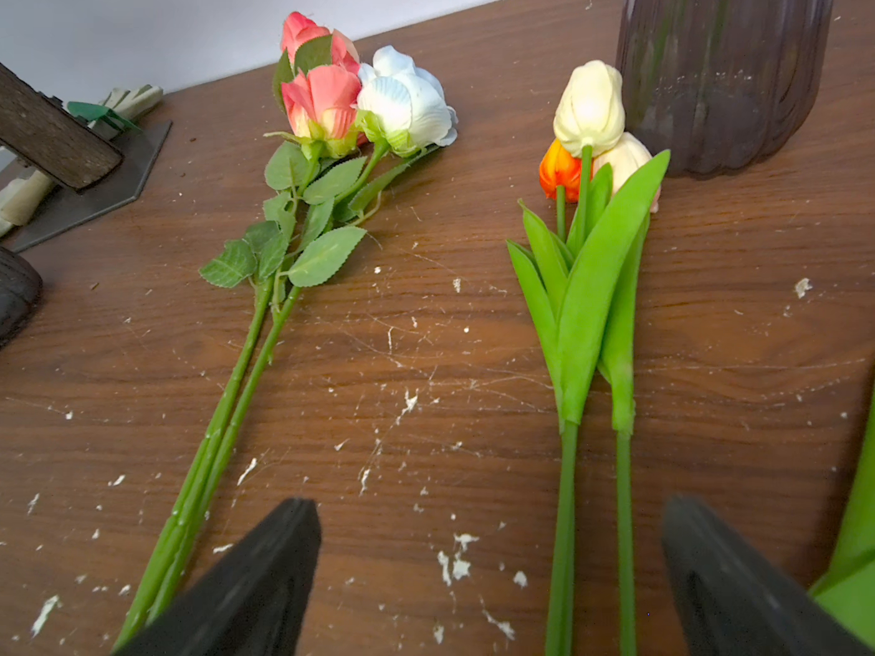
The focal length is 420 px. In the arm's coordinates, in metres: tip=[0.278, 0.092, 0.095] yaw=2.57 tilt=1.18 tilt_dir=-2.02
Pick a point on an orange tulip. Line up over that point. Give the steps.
Orange tulip: at (558, 166)
Spot straight below the gripper: (545, 577)
Gap right in the image ≈ 0.032 m
Gap up in the image ≈ 0.183 m
Image right, in the arm's axes = (cos(yaw), sin(yaw)) = (cos(2.57), sin(2.57)) = (-0.841, 0.541)
Image up, in the arm's axes = (-sin(yaw), cos(yaw)) = (-0.541, -0.841)
Move = gap right × image right + gap up × image up = 0.032 × (-0.841, 0.541) + 0.183 × (-0.541, -0.841) = (-0.126, -0.137) m
Target = tip + move = (0.278, 0.092) + (-0.126, -0.137) = (0.152, -0.045) m
Length of the move = √((-0.126)² + (-0.137)²) = 0.186 m
Lined up before moving (within 0.02 m)? 0.186 ≥ 0.02, so no
